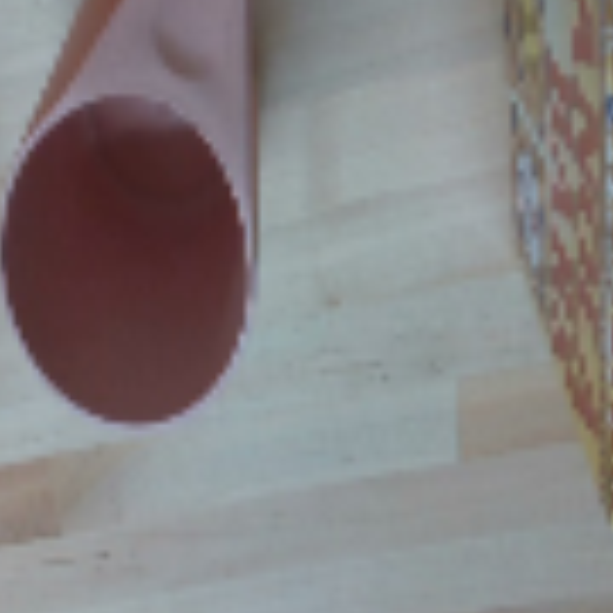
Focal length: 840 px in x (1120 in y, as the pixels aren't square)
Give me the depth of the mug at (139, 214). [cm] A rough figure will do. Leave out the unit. 34
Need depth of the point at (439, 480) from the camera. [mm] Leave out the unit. 409
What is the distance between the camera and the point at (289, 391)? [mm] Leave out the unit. 389
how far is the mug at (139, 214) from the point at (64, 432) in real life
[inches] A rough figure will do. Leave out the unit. 4
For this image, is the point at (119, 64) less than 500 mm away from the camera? Yes.
